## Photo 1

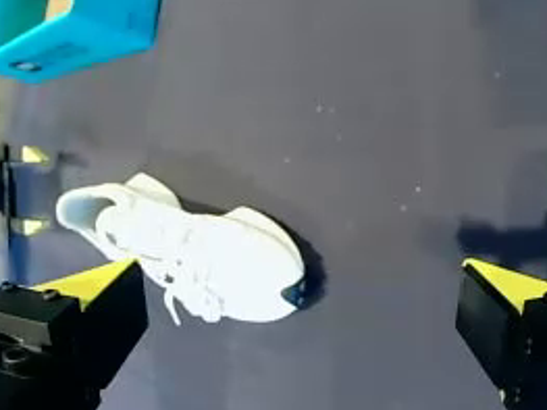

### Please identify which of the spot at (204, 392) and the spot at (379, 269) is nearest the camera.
spot at (379, 269)

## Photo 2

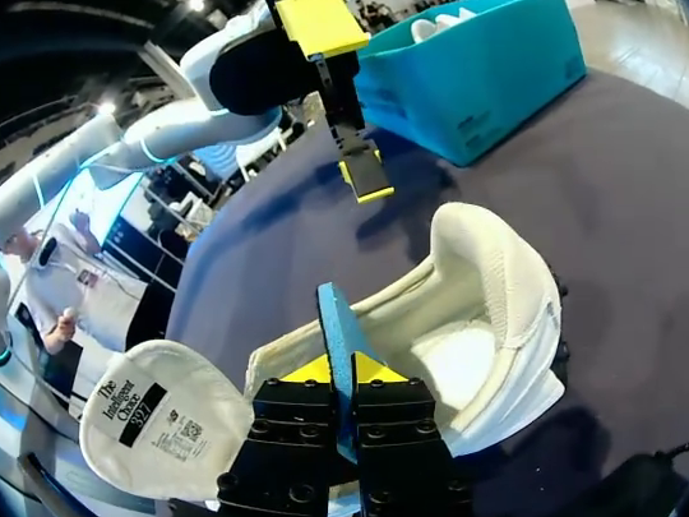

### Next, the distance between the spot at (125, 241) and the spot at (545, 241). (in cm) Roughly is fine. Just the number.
314

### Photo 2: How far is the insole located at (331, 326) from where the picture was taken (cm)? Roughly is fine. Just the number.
11

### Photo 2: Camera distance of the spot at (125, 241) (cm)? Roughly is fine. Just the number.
213

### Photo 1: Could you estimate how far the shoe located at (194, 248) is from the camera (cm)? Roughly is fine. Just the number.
40

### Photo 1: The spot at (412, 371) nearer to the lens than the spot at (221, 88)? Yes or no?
Yes

